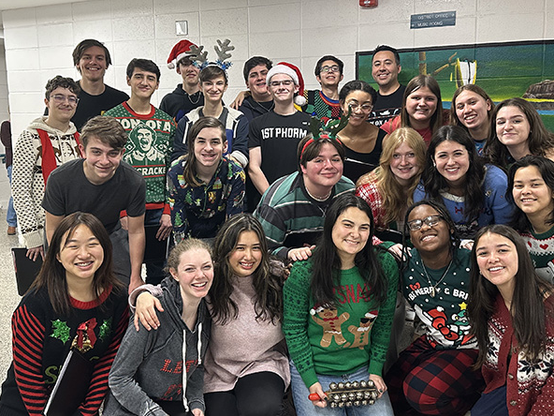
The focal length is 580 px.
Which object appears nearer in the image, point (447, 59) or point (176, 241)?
point (176, 241)

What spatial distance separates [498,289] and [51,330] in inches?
65.9

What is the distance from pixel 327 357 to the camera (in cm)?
253

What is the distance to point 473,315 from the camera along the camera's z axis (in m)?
2.31

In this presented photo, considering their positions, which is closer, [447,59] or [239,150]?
[239,150]

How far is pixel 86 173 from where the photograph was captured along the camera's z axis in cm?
264

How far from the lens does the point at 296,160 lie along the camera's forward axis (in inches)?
127

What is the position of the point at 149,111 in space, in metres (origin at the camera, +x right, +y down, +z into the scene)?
(-0.73, -0.56, 3.32)

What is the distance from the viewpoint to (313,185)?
2663mm

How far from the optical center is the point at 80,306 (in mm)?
2186

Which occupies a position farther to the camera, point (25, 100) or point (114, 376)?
point (25, 100)

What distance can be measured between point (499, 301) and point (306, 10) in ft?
10.0

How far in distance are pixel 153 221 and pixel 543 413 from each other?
2.17m

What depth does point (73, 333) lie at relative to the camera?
218 cm

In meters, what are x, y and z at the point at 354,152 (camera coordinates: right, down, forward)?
(0.41, -0.30, 3.09)

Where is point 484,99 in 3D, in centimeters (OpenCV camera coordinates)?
(99, -51, 273)

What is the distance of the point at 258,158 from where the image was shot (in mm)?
3301

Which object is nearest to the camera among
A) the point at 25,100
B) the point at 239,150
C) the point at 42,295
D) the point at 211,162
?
the point at 42,295

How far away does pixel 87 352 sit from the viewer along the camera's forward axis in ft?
7.28

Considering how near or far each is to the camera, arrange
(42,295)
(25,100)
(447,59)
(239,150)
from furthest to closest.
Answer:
1. (25,100)
2. (447,59)
3. (239,150)
4. (42,295)

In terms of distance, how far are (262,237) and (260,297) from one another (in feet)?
0.89

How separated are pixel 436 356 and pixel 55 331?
1.59 m

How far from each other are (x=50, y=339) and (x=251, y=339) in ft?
2.68
